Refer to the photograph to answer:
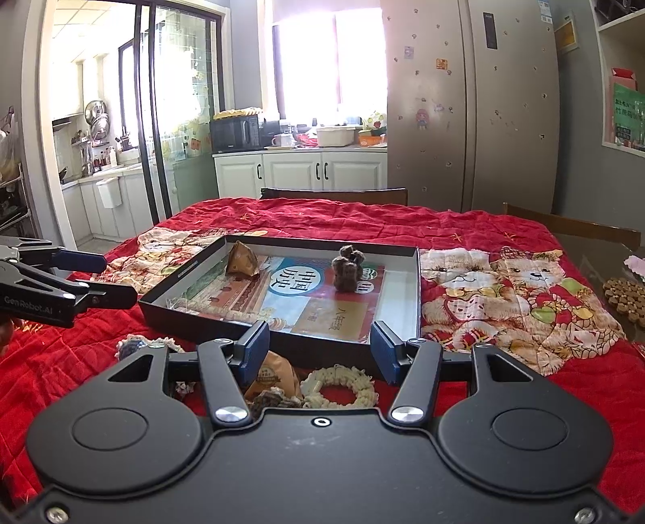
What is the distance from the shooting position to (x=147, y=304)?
313 mm

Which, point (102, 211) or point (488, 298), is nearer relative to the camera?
point (488, 298)

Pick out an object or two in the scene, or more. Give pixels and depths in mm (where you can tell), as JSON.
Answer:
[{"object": "cream crocheted ring", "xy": [341, 387]}, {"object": "shallow black box", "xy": [414, 290]}, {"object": "red quilt", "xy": [464, 230], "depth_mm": 561}, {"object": "wooden bead mat", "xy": [627, 300]}, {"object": "picture book", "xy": [306, 298], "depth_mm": 376}, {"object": "tan pyramid packet", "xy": [242, 260], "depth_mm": 422}]

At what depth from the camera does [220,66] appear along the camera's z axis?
84.28 inches

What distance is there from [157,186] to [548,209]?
2.445 m

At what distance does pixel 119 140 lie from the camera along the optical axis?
3.009 meters

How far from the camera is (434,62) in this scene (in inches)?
45.13

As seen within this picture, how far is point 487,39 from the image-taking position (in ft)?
3.262

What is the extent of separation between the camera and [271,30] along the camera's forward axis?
2.057 meters

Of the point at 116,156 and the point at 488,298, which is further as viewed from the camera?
the point at 116,156

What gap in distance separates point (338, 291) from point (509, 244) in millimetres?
353

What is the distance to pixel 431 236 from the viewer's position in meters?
0.542

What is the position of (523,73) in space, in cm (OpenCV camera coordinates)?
(98.2, -86.9, 100.1)

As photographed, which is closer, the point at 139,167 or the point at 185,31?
the point at 185,31

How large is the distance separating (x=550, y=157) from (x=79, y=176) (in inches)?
186.55

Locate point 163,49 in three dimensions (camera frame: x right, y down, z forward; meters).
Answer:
(-1.210, -1.573, 1.677)

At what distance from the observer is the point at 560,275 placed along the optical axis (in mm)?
368

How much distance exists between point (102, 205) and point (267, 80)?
7.371 ft
